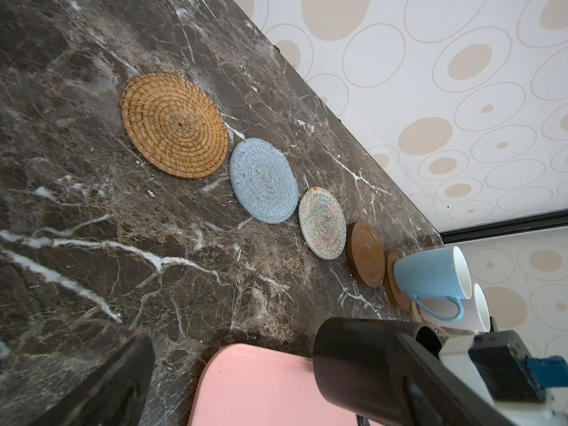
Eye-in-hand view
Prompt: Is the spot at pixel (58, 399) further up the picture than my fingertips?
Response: No.

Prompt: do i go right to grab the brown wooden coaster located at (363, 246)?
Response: Yes

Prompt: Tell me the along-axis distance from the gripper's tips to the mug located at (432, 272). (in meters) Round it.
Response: That'd be 0.26m.

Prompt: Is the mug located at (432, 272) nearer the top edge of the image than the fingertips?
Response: Yes.

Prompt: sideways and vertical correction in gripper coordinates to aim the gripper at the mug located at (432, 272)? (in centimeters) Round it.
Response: It's 28cm to the right and 18cm down in the gripper's frame.

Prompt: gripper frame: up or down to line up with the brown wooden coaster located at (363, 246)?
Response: It's down.

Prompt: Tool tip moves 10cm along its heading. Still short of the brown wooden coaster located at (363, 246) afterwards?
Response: Yes

